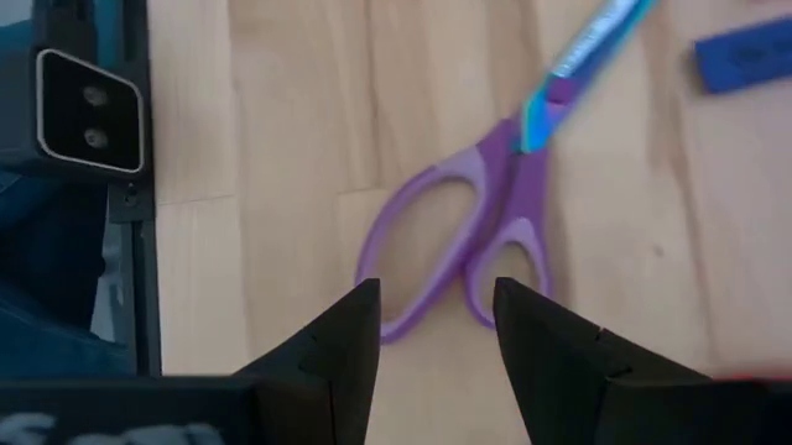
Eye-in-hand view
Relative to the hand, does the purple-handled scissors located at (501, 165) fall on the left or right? Hmm, right.
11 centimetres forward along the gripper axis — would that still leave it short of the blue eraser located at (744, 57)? No
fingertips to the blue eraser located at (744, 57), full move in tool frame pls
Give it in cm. It's 11.6 centimetres right, 6.2 centimetres up and 6.3 centimetres forward.
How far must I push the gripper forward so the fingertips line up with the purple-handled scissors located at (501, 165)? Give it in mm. Close to 61 millimetres.
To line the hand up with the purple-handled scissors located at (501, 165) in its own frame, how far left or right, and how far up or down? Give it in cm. Go 3.0 centimetres right and 2.3 centimetres up.
